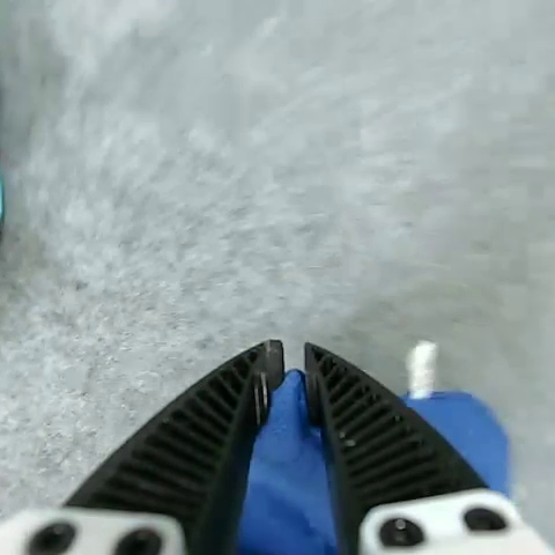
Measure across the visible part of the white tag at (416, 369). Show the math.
Actual span: about 1.4 cm
Opposite edges: (406, 368), (435, 371)
Span in the image = sqrt((435 - 406)^2 + (371 - 368)^2) = 29 px
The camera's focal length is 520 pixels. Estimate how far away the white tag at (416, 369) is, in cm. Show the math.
Depth = focal length * actual span / span in the image = 520 * 1.4 / 29 = 25.1 cm
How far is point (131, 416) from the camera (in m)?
0.213
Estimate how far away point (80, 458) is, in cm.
21.1
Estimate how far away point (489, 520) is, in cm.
7.6
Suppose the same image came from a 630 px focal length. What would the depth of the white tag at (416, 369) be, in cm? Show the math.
Depth = focal length * actual span / span in the image = 630 * 1.4 / 29 = 30.4 cm
